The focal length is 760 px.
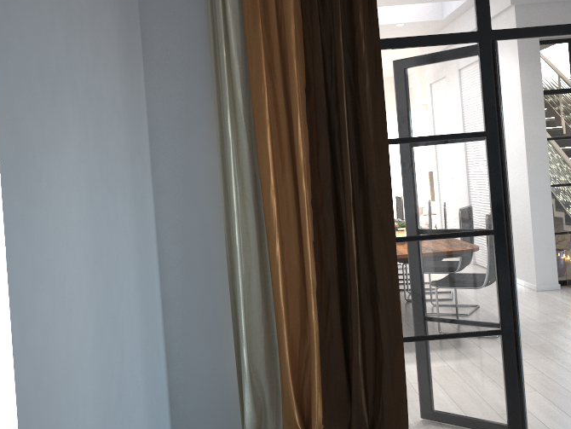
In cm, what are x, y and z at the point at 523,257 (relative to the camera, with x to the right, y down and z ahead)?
(266, 48, 861)

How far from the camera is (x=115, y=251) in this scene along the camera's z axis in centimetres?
262

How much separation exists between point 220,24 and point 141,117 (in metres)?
0.59

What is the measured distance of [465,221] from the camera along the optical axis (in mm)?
4000

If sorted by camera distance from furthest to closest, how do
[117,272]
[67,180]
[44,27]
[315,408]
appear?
[315,408] → [117,272] → [67,180] → [44,27]

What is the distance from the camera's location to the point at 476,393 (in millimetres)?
4054

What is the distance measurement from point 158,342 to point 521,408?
193 cm

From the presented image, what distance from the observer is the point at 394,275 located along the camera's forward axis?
3.57 m

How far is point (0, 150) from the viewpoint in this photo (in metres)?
1.48

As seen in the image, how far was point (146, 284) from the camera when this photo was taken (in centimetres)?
327

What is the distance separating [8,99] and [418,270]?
9.23 feet

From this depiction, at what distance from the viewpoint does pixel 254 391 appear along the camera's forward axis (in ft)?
12.2

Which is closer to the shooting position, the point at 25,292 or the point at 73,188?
the point at 25,292

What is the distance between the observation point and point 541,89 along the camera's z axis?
8182mm

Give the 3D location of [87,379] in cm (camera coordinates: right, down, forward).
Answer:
(-55, 45, 209)

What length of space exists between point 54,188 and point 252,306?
192 centimetres

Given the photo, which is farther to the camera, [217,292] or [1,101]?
[217,292]

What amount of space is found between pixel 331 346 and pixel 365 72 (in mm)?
1316

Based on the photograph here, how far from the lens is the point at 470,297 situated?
402cm

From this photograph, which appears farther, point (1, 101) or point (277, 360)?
point (277, 360)

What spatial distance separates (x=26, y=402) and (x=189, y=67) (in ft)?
7.87

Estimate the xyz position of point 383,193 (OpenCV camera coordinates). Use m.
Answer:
(0.46, -0.10, 3.58)

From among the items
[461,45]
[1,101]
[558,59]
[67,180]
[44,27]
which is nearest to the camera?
[1,101]
